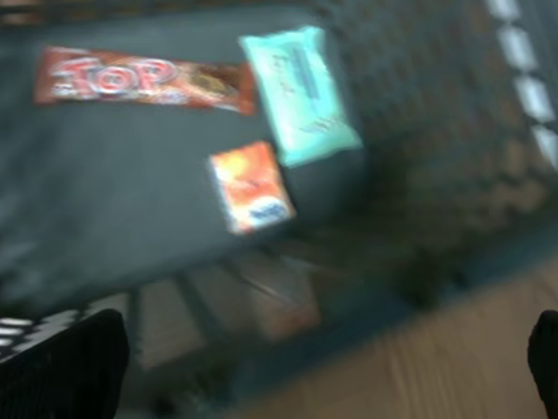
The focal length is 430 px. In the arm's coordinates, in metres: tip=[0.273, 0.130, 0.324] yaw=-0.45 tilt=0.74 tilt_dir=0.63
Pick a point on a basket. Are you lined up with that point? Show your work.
Basket: at (63, 221)
Spot straight below the gripper: (195, 284)
Offset right in the image ≈ -0.098 m
Offset up in the image ≈ 0.047 m
Image right, in the arm's axes = (cos(yaw), sin(yaw)) = (cos(-0.45), sin(-0.45)) = (0.900, -0.435)
Image up, in the arm's axes = (-sin(yaw), cos(yaw)) = (0.435, 0.900)
Move = offset right × image right + offset up × image up = -0.098 × (0.900, -0.435) + 0.047 × (0.435, 0.900) = (-0.068, 0.085) m
Goal = tip + move = (0.273, 0.130) + (-0.068, 0.085) = (0.205, 0.215) m
Distance to move = √((-0.068)² + 0.085²) = 0.109 m
Lined up (within 0.02 m)? 0.109 ≥ 0.02, so no
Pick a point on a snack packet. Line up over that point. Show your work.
Snack packet: at (303, 105)
Spot straight below the gripper: (195, 284)
Offset right in the image ≈ 0.100 m
Offset up in the image ≈ 0.170 m
Image right, in the arm's axes = (cos(yaw), sin(yaw)) = (cos(-0.45), sin(-0.45)) = (0.900, -0.435)
Image up, in the arm's axes = (-sin(yaw), cos(yaw)) = (0.435, 0.900)
Move = offset right × image right + offset up × image up = 0.100 × (0.900, -0.435) + 0.170 × (0.435, 0.900) = (0.164, 0.110) m
Goal = tip + move = (0.273, 0.130) + (0.164, 0.110) = (0.437, 0.240) m
Distance to move = √(0.164² + 0.110²) = 0.197 m
Lined up before moving (within 0.02 m)? 0.197 ≥ 0.02, so no
